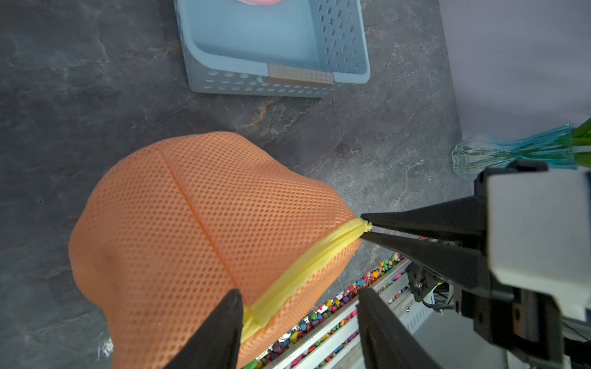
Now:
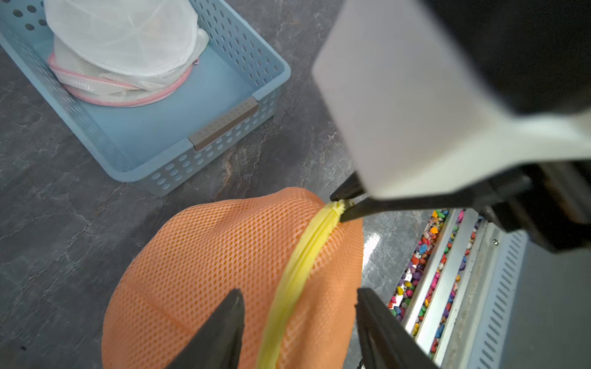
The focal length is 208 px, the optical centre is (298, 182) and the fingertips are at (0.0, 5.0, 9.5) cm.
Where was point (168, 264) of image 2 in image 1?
[209, 166]
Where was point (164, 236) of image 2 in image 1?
[212, 141]
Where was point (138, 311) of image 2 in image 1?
[163, 184]
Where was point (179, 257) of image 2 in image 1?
[220, 168]
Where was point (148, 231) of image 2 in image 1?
[162, 112]
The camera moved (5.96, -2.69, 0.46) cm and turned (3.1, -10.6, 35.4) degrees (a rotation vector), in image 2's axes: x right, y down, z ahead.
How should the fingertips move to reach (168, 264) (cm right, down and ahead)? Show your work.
Same point in image 1: (209, 166)
Lens distortion: small
Without the rotation = (209, 166) rotated by (-3.1, 10.6, -35.4) degrees = (259, 218)
Parallax in x = 259 - 168 = 91 px
Pixels from centre = 259 - 298 = -39 px
Depth = (focal length * move right - pixels from centre * move ahead) / parallax = (208 * 5.96 - (-39) * 0.46) / 91 = (1239.68 - (-17.94)) / 91 = 1257.62 / 91 = 13.8 cm
Right of the camera ≈ -8.6 cm
Down from the camera ≈ 5.1 cm
Offset = (right, down, depth) - fingertips = (-8.6, 5.1, 13.8) - (0.0, 5.0, 9.5) = (-8.6, 0.1, 4.3) cm
Between the fingers? no
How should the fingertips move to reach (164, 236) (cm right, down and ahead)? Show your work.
Same point in image 1: (212, 141)
Lens distortion: small
Without the rotation = (212, 141) rotated by (-3.1, 10.6, -35.4) degrees = (248, 197)
Parallax in x = 248 - 164 = 84 px
Pixels from centre = 248 - 298 = -50 px
Depth = (focal length * move right - pixels from centre * move ahead) / parallax = (208 * 5.96 - (-50) * 0.46) / 84 = (1239.68 - (-23)) / 84 = 1262.68 / 84 = 15.0 cm
Right of the camera ≈ -9.7 cm
Down from the camera ≈ 3.7 cm
Offset = (right, down, depth) - fingertips = (-9.7, 3.7, 15.0) - (0.0, 5.0, 9.5) = (-9.7, -1.3, 5.5) cm
Between the fingers? no
